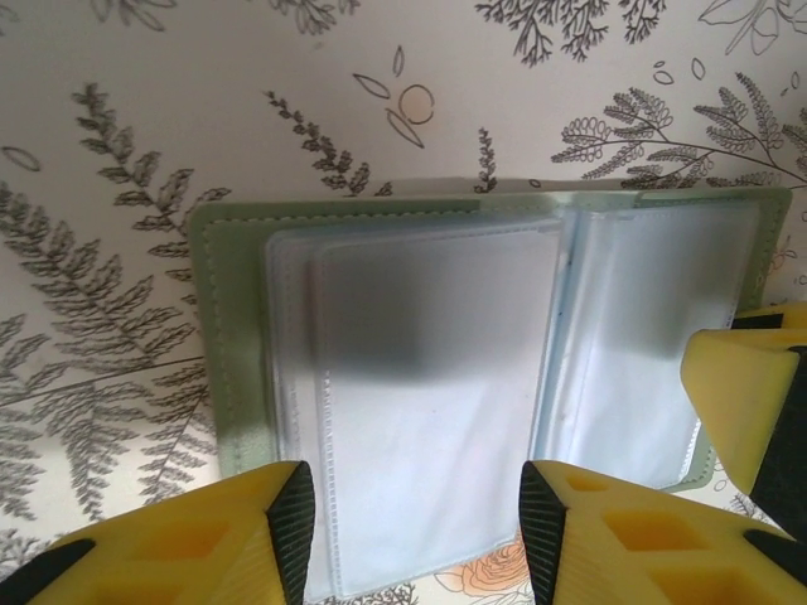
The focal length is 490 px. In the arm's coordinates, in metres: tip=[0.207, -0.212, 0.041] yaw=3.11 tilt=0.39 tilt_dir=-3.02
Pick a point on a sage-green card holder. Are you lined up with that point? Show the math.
Sage-green card holder: at (231, 233)
Spot straight below the gripper: (378, 415)
Error right in the picture ~ -0.025 m
Error up in the picture ~ 0.044 m
Picture right, in the arm's axes = (cos(yaw), sin(yaw)) = (cos(3.11), sin(3.11)) = (-1.000, 0.032)
Picture up, in the arm's axes = (-sin(yaw), cos(yaw)) = (-0.032, -1.000)
Move = error right * picture right + error up * picture up = -0.025 * (-1.000, 0.032) + 0.044 * (-0.032, -1.000) = (0.024, -0.045) m
New position = tip + move = (0.207, -0.212) + (0.024, -0.045) = (0.231, -0.257) m
Length of the move = sqrt(0.024**2 + (-0.045)**2) = 0.051 m
Lined up (within 0.02 m)? 0.051 >= 0.02, so no
